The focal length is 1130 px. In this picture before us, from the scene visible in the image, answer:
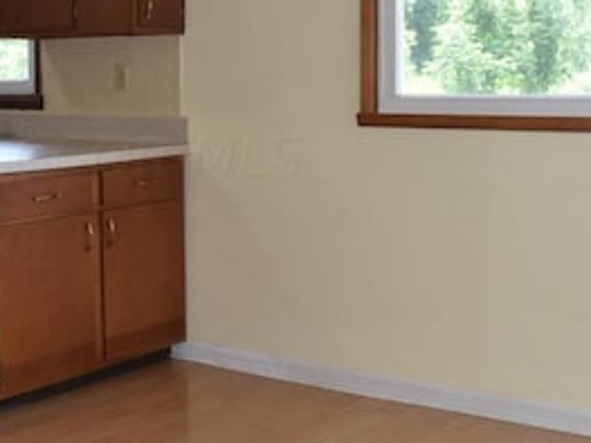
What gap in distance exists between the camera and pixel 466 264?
3977 mm

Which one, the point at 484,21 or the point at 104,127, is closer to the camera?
the point at 484,21

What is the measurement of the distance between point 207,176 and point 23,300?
990 mm

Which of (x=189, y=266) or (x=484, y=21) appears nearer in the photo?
(x=484, y=21)

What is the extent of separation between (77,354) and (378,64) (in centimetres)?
151

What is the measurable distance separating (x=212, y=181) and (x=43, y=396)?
1.09m

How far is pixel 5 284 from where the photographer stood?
3821 mm

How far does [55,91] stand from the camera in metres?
4.88

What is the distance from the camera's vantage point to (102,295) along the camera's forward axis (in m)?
4.23

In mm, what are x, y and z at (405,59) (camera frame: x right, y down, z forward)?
(385, -572, 4051)

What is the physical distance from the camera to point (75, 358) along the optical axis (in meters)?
4.12

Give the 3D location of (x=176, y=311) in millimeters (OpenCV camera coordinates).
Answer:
(-484, 365, 4609)

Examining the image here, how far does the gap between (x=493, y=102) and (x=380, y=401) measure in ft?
3.70

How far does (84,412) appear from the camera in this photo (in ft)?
12.9

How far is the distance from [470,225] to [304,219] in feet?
2.20

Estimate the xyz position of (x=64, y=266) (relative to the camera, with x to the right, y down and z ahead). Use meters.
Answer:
(-0.84, 0.16, 4.05)

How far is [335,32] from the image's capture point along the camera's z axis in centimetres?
414

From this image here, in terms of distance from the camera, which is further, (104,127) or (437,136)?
(104,127)

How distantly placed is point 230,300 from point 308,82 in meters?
0.94

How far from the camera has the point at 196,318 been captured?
4640mm

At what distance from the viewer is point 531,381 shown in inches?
153
